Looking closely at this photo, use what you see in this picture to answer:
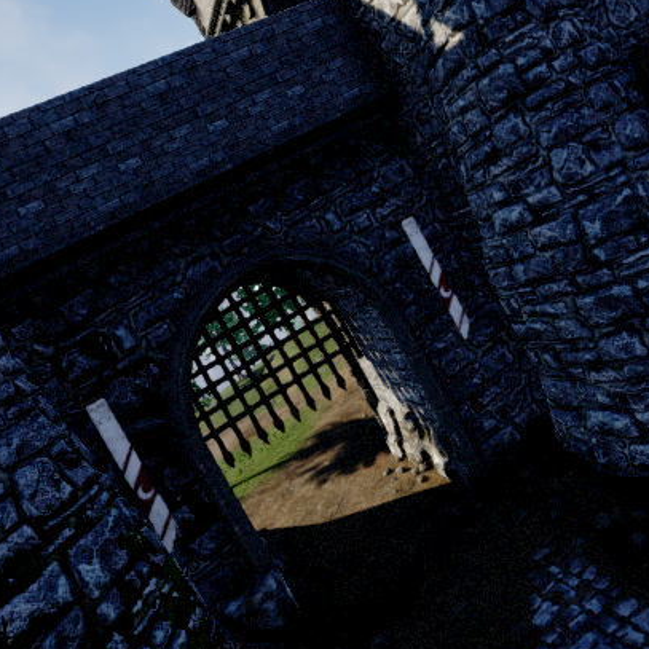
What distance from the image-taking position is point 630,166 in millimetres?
8267

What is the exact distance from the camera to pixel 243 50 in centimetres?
981

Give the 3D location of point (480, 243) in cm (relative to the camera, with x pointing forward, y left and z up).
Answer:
(1164, -352, 190)

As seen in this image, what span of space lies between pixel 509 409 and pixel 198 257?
794 centimetres

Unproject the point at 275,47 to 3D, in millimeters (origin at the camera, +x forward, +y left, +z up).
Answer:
(10047, 1044, 5851)

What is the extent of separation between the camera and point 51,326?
29.4 feet

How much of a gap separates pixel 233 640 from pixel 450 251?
8948mm

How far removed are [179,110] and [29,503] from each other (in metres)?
7.10

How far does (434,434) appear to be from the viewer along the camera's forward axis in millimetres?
12727

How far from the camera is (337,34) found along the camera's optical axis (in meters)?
10.5

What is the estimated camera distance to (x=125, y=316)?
954 cm

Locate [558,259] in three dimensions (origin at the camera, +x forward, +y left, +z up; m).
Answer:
(8.98, -4.03, 1.18)

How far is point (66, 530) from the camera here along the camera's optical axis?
613 centimetres

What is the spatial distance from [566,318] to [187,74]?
8.53m

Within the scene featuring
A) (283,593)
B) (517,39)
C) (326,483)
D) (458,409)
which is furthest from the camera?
(326,483)

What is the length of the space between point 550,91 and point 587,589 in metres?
7.72

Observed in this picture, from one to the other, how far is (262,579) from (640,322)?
8.11 metres

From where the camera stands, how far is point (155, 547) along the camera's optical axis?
7.14 m

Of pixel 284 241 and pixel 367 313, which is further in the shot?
pixel 367 313

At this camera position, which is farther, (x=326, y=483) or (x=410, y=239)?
(x=326, y=483)

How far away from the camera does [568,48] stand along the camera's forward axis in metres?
8.31

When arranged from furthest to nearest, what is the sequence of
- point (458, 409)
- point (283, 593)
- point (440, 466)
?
1. point (440, 466)
2. point (458, 409)
3. point (283, 593)

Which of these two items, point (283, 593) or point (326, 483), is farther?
point (326, 483)
